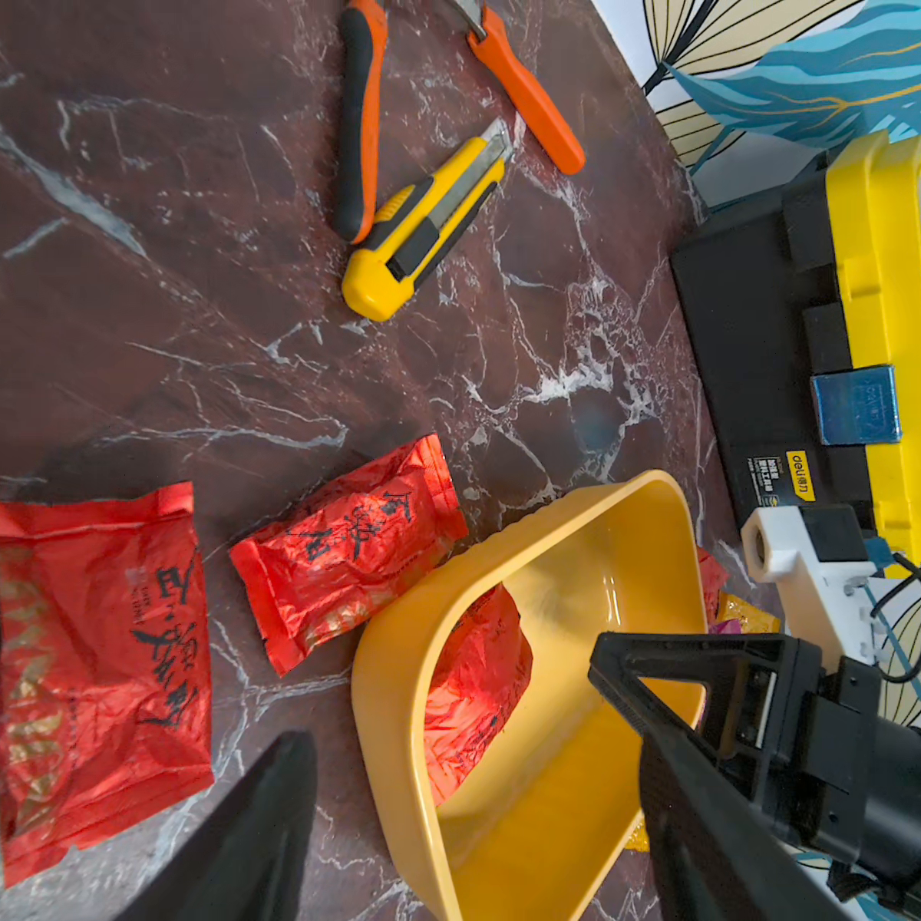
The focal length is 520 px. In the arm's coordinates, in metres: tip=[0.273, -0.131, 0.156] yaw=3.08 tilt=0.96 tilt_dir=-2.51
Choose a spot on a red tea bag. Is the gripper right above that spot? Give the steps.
Red tea bag: at (97, 727)
Going straight down, the gripper lands at: (218, 638)
Error right in the picture ≈ -0.034 m
Error up in the picture ≈ -0.016 m
Picture right, in the arm's axes = (cos(yaw), sin(yaw)) = (cos(3.08), sin(3.08)) = (-0.998, 0.062)
Picture up, in the arm's axes = (-sin(yaw), cos(yaw)) = (-0.062, -0.998)
Move = error right × picture right + error up × picture up = -0.034 × (-0.998, 0.062) + (-0.016) × (-0.062, -0.998) = (0.035, 0.014) m
Target = tip + move = (0.273, -0.131) + (0.035, 0.014) = (0.308, -0.117) m
Distance to move = √(0.035² + 0.014²) = 0.038 m
Lined up (within 0.02 m)? 0.038 ≥ 0.02, so no
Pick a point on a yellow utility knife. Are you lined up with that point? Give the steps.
Yellow utility knife: at (424, 219)
Going straight down, the gripper lands at: (218, 638)
Error right in the picture ≈ 0.089 m
Error up in the picture ≈ 0.174 m
Picture right, in the arm's axes = (cos(yaw), sin(yaw)) = (cos(3.08), sin(3.08)) = (-0.998, 0.062)
Picture up, in the arm's axes = (-sin(yaw), cos(yaw)) = (-0.062, -0.998)
Move = error right × picture right + error up × picture up = 0.089 × (-0.998, 0.062) + 0.174 × (-0.062, -0.998) = (-0.100, -0.168) m
Target = tip + move = (0.273, -0.131) + (-0.100, -0.168) = (0.173, -0.299) m
Distance to move = √((-0.100)² + (-0.168)²) = 0.196 m
Lined up (within 0.02 m)? 0.196 ≥ 0.02, so no
